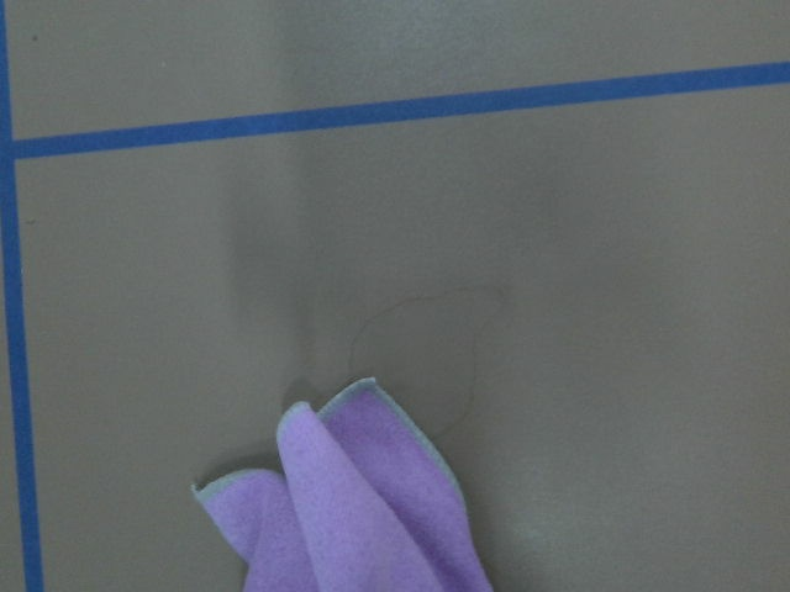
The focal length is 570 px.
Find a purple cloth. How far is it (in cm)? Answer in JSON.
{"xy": [365, 512], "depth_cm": 23.5}
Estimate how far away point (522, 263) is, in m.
0.273
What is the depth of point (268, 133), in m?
0.283
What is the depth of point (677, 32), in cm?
26.6
